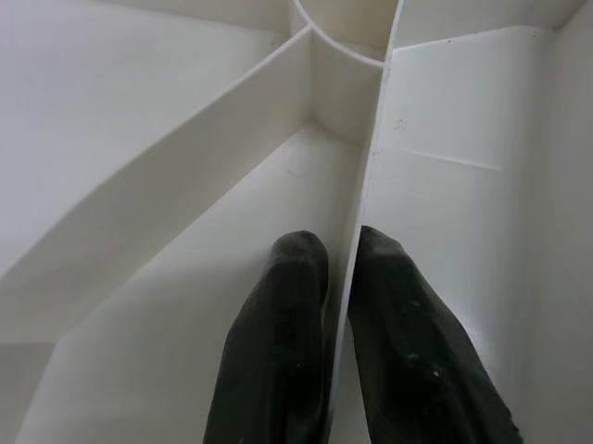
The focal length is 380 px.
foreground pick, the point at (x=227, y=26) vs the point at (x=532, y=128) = point at (x=532, y=128)
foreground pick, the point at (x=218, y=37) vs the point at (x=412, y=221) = point at (x=412, y=221)
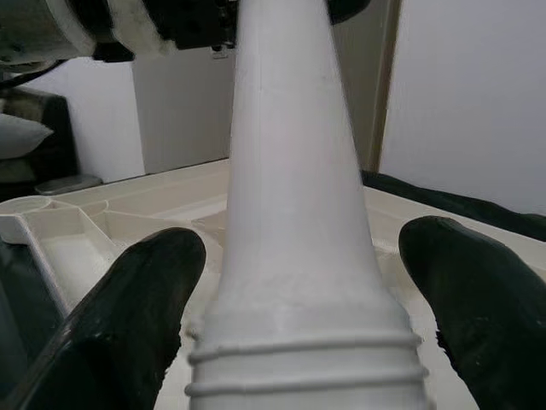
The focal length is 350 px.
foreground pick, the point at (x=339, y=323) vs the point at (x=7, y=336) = point at (x=339, y=323)
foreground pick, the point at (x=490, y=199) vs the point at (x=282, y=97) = point at (x=282, y=97)
